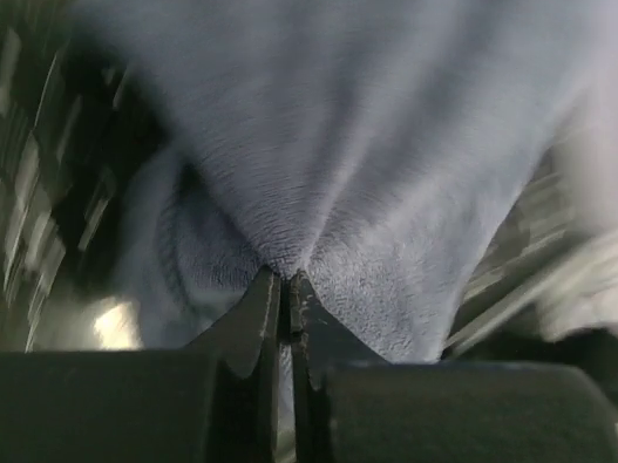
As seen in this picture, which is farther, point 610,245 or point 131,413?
point 610,245

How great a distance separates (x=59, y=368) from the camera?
0.032 metres

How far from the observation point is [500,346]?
526 millimetres

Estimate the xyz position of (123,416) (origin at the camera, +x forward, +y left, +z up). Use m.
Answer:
(0.031, 0.013, -0.013)

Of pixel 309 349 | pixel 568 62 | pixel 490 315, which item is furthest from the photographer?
pixel 490 315

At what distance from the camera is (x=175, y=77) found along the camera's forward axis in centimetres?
18.8

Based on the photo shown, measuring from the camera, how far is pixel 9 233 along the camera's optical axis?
251 millimetres

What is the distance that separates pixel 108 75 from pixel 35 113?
48 millimetres

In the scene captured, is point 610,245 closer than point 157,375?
No

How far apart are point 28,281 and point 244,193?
0.175 m

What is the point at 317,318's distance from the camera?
0.100m

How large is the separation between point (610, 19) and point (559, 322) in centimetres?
42.0

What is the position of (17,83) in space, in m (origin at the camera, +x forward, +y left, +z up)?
(0.251, 0.167, 0.084)

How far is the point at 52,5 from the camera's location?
260 millimetres

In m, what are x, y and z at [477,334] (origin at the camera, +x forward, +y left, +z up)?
(0.523, -0.190, -0.116)

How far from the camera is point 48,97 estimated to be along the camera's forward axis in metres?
0.260

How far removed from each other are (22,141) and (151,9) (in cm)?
11.3

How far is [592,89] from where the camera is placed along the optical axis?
2.192ft

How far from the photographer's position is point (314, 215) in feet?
0.507

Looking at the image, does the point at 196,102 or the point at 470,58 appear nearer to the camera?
the point at 196,102

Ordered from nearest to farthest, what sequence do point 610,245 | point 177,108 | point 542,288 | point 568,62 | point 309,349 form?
point 309,349
point 177,108
point 568,62
point 542,288
point 610,245

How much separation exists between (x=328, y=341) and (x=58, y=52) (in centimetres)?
26.5

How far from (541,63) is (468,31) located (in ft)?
0.159
